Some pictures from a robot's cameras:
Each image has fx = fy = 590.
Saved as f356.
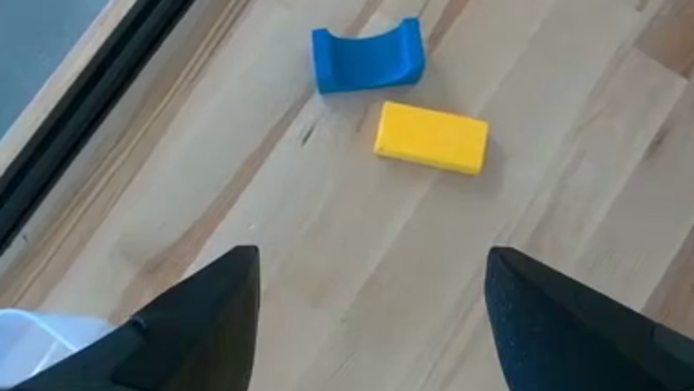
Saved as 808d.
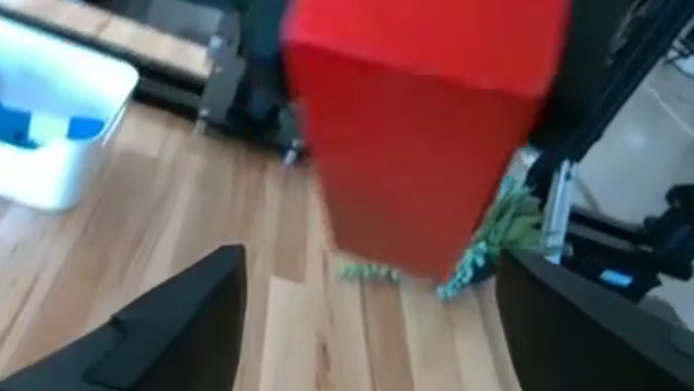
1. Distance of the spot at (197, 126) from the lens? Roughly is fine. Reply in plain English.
Approximately 0.66 metres.
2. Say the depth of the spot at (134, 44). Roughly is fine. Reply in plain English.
It's about 0.73 metres away.
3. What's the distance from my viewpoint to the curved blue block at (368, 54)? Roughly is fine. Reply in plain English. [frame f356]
The depth is 0.35 metres.
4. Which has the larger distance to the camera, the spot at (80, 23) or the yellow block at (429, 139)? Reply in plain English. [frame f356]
The spot at (80, 23) is farther.
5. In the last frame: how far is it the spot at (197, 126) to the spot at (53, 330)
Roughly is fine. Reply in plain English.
Close to 0.31 metres.
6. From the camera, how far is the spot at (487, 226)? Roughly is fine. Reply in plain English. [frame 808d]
Estimated at 0.59 metres.
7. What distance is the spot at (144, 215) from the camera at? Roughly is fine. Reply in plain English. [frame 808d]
0.53 metres.
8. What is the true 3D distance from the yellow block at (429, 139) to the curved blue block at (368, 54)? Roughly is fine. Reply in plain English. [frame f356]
Approximately 0.06 metres.
